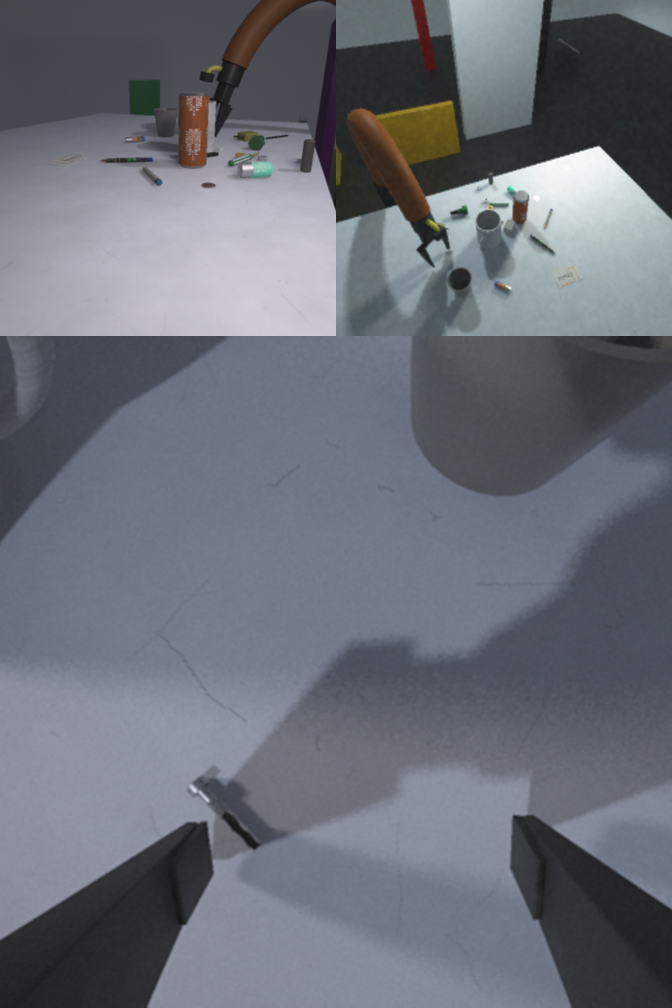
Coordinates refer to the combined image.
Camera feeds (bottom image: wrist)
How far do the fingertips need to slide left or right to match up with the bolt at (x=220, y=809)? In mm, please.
left: 33 millimetres

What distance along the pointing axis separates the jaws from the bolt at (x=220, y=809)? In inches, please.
roughly 0.2 inches

